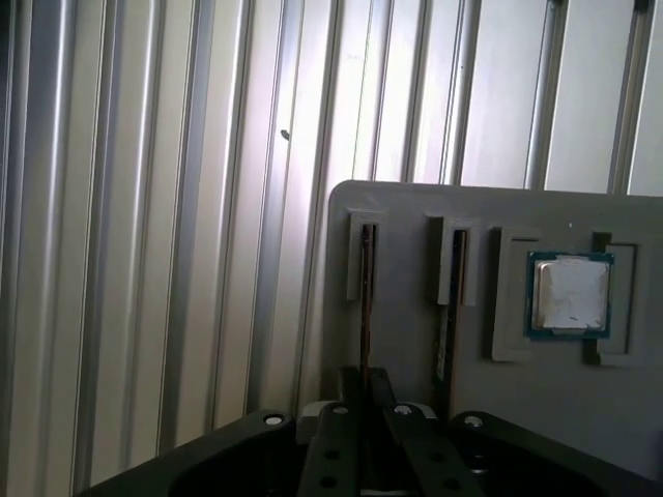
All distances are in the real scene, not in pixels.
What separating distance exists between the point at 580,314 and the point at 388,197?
96 mm

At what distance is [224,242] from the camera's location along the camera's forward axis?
0.188 m

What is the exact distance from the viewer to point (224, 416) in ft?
0.630

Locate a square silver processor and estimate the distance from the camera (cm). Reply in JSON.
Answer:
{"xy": [569, 295], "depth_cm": 17.2}

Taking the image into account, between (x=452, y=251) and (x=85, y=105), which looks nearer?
(x=452, y=251)

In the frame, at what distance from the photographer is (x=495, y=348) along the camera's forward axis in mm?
176

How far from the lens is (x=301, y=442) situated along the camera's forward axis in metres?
0.106

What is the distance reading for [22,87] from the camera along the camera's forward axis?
18.4 centimetres

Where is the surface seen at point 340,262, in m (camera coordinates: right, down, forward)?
(0.004, 0.004, 0.182)

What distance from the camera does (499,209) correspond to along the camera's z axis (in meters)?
0.180

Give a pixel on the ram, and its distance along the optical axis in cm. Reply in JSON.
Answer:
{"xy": [365, 291], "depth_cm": 17.3}

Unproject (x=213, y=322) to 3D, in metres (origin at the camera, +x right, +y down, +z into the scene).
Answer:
(-0.055, 0.032, 0.189)

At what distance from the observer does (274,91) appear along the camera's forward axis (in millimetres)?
185

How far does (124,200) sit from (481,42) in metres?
0.177

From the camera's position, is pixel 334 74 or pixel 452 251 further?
pixel 334 74

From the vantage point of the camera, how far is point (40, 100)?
184 millimetres

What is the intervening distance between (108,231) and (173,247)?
3.1 cm

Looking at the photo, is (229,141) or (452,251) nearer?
(452,251)

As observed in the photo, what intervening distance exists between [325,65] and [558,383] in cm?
18.0
